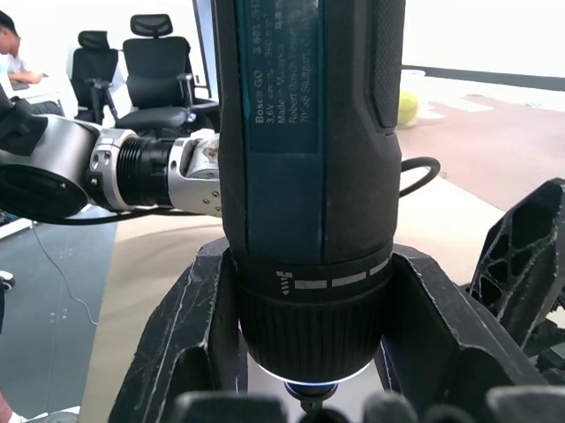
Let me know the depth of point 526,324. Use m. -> approximately 0.109 m
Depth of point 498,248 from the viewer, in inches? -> approximately 4.4 in
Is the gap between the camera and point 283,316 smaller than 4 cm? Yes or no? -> no
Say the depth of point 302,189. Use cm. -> approximately 6.4 cm
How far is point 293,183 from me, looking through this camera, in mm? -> approximately 64 mm
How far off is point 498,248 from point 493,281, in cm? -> approximately 1.2 cm
